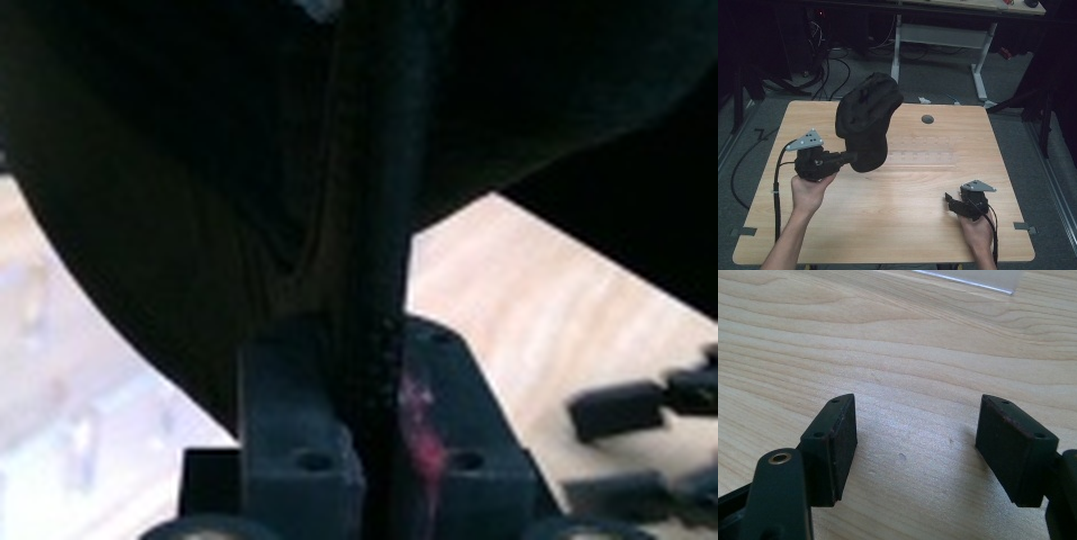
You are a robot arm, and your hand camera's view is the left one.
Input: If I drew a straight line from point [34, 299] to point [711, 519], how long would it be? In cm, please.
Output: About 26.4 cm.
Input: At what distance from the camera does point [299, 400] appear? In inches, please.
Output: About 3.5 in.
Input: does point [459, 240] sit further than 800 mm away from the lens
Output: Nope.
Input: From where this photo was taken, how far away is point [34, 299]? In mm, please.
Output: About 356 mm.
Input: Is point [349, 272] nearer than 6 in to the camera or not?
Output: Yep.
